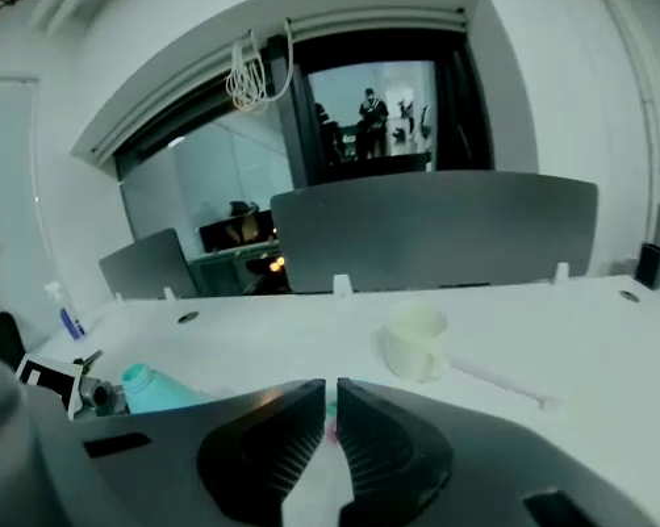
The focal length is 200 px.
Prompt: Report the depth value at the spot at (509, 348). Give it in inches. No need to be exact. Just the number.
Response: 8

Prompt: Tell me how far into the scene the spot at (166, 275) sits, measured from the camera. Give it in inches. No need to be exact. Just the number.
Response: 23

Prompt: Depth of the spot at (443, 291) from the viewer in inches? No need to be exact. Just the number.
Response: 16

